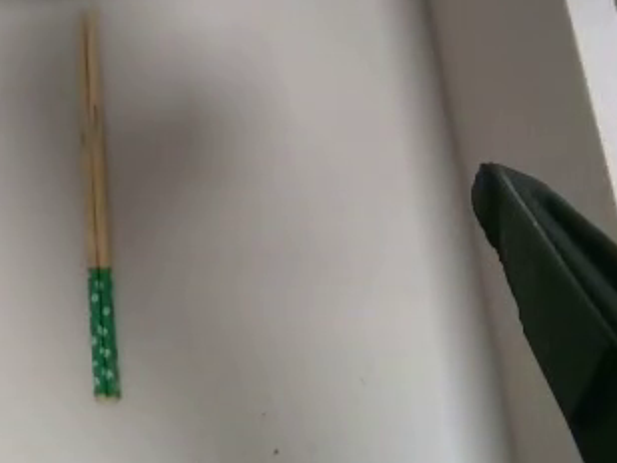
pixel (x=274, y=210) depth from viewpoint (m) = 0.375
pixel (x=316, y=200) → pixel (x=2, y=452) length (m) = 0.223
estimated depth of pixel (x=316, y=200) (m) = 0.377
